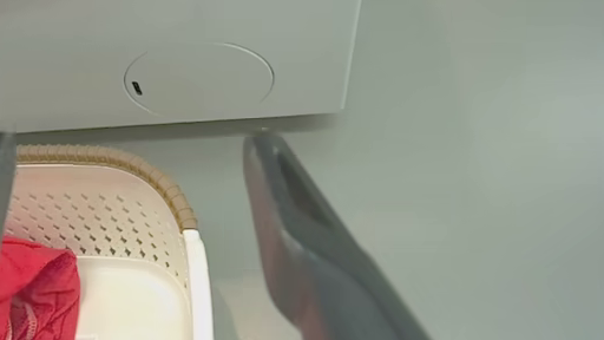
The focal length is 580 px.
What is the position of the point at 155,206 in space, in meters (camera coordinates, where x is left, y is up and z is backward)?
(0.086, -0.022, -0.343)

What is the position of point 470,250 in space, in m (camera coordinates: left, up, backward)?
(-0.115, -0.056, -0.459)

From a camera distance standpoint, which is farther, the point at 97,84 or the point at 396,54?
the point at 396,54

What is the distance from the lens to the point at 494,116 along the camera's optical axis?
0.51 meters

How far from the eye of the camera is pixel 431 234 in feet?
1.52

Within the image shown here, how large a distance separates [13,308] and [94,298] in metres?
0.06

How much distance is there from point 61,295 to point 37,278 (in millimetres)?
24

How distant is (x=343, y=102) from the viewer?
1.534 ft

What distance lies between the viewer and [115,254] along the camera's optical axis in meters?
0.42

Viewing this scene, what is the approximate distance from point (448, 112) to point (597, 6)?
0.566ft

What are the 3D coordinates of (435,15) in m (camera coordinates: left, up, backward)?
(-0.117, 0.139, -0.561)

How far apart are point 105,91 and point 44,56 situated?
0.06m

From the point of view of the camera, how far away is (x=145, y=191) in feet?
1.13

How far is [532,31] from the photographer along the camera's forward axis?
21.78 inches

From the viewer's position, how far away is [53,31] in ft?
1.16

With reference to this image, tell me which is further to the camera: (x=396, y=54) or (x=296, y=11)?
(x=396, y=54)

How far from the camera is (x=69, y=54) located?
377 mm

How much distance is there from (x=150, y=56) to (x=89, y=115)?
0.297ft

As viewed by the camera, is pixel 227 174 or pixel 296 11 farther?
pixel 227 174

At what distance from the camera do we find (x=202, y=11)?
359mm

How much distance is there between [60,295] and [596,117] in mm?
431
